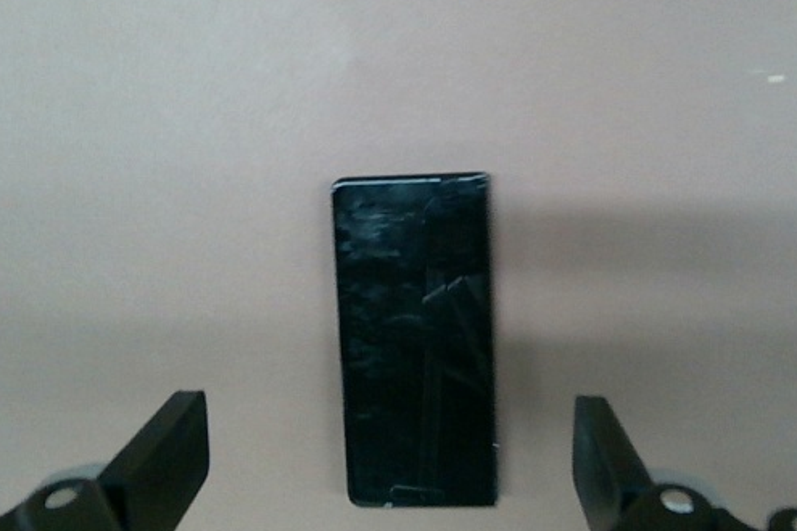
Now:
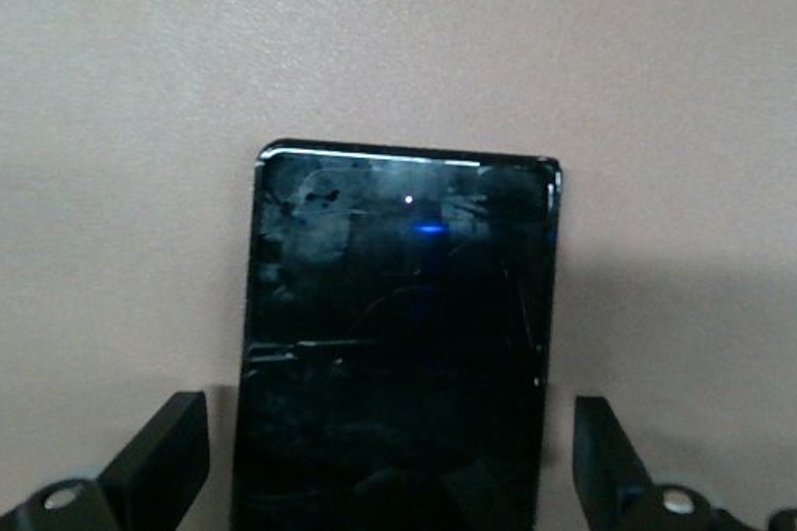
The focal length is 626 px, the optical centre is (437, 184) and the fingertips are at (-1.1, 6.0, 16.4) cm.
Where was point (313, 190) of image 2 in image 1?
[362, 202]
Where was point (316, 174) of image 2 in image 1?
[363, 194]
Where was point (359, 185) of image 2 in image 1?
[385, 196]
